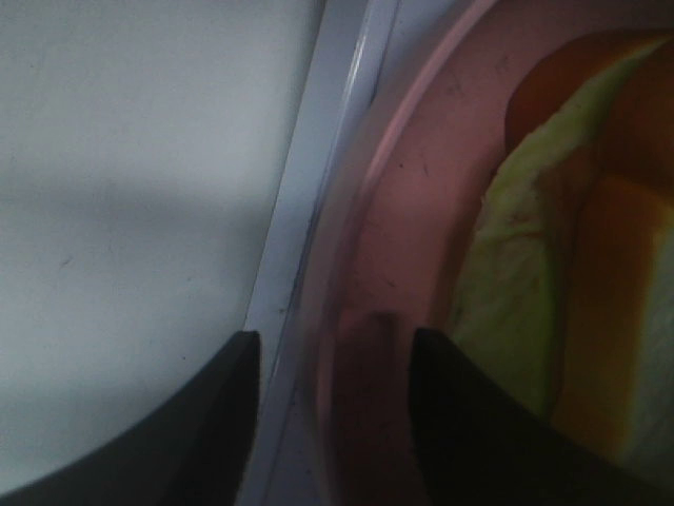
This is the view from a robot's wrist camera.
Prompt: Quick one: depth of the spot at 435,336? No need to be exact.
Response: Approx. 0.11 m.

Prompt: Quick one: depth of the spot at 347,419? No need to be exact.
Response: Approx. 0.14 m.

Prompt: Quick one: depth of the spot at 663,102? No need to be exact.
Response: Approx. 0.12 m.

Prompt: Quick one: depth of the spot at 246,359? No need to be exact.
Response: Approx. 0.10 m.

Prompt: Quick one: depth of the spot at 377,258? No need to be exact.
Response: Approx. 0.14 m.

